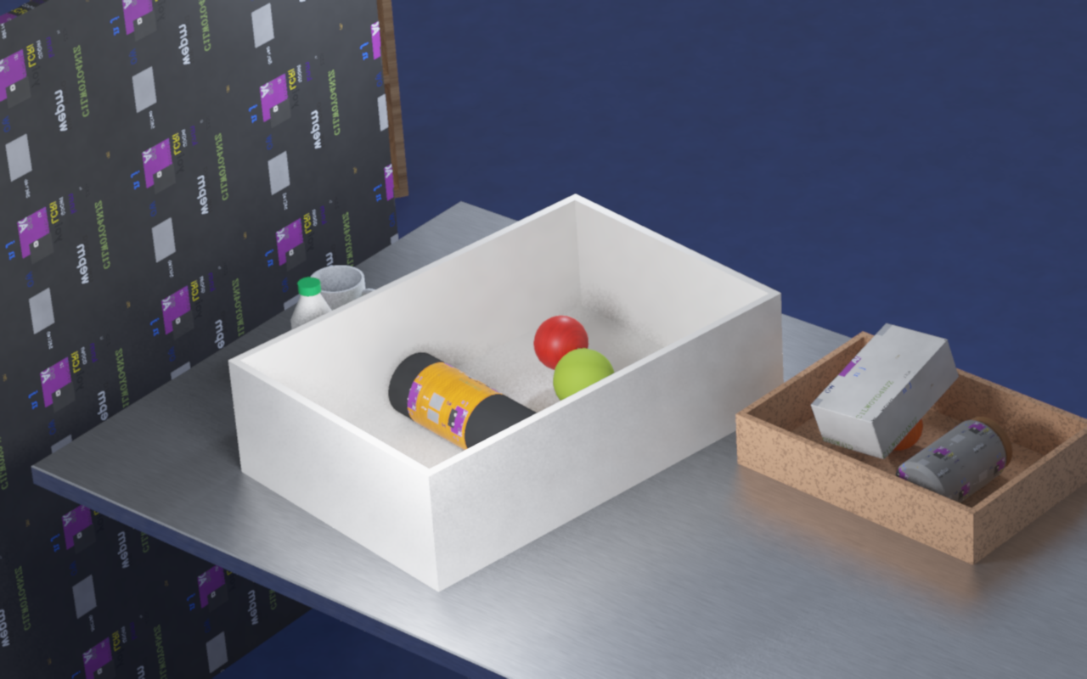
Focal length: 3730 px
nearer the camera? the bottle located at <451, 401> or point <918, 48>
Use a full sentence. In the depth comparison of the bottle located at <451, 401> and point <918, 48>, the closer one is the bottle located at <451, 401>.
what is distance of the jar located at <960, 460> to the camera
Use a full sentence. The camera's distance to the jar located at <960, 460> comes out to 15.3 feet.
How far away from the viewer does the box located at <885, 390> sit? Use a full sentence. In this image, the depth of the box located at <885, 390> is roughly 15.5 feet.
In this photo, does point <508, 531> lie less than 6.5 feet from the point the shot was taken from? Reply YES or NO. NO
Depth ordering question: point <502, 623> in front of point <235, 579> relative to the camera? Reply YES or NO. YES
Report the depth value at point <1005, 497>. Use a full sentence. Point <1005, 497> is at a depth of 15.1 feet.
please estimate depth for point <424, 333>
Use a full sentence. The camera sees point <424, 333> at a depth of 16.4 feet.
